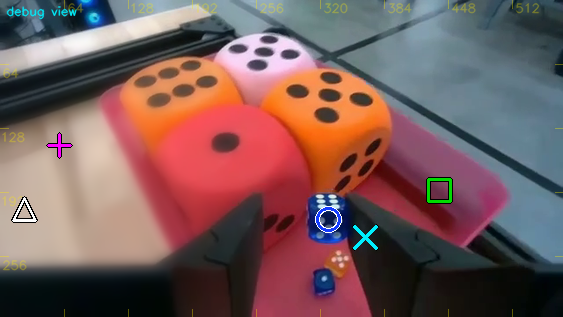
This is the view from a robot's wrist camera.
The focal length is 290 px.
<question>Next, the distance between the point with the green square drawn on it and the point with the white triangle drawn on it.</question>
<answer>Roughly 339mm in a straight line.</answer>
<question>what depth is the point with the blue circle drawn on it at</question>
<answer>Depth: 107mm.</answer>
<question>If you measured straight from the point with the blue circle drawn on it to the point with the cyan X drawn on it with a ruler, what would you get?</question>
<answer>22mm</answer>
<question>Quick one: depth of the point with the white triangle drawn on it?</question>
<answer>Around 237mm.</answer>
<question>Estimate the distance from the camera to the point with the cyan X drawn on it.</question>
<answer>That's 86mm.</answer>
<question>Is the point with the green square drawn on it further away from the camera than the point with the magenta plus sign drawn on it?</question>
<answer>no</answer>
